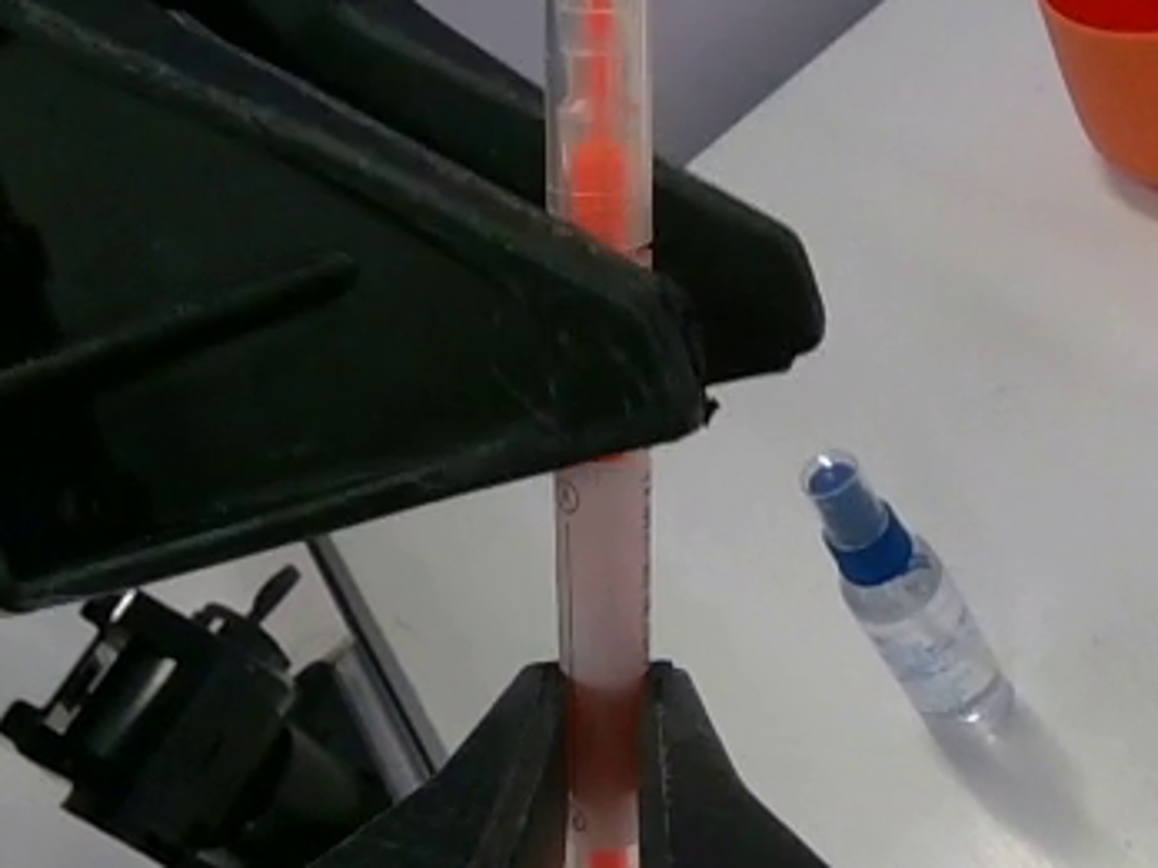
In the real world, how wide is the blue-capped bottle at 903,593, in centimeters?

Somewhere near 3.0cm.

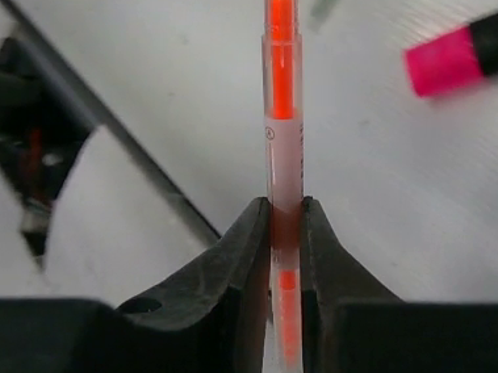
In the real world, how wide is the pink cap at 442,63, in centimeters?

Somewhere near 3.1cm.

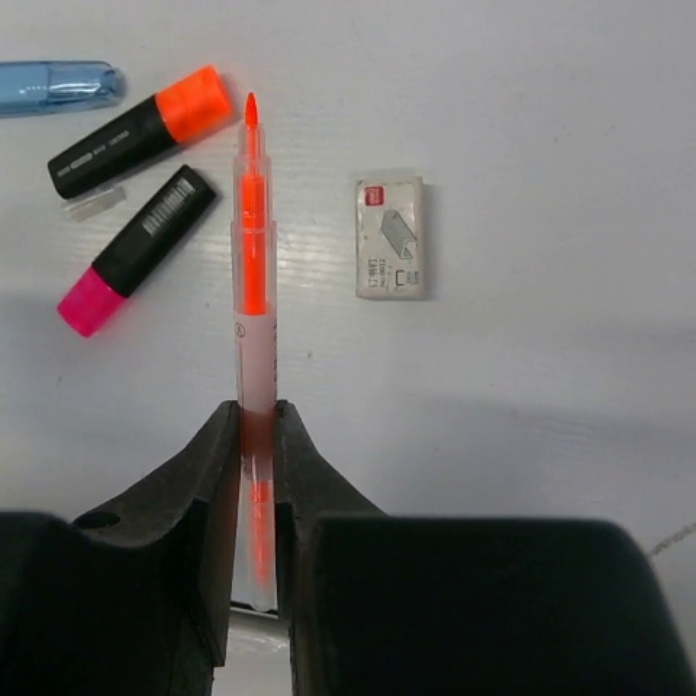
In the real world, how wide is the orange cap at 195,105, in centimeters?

Somewhere near 3.4cm.

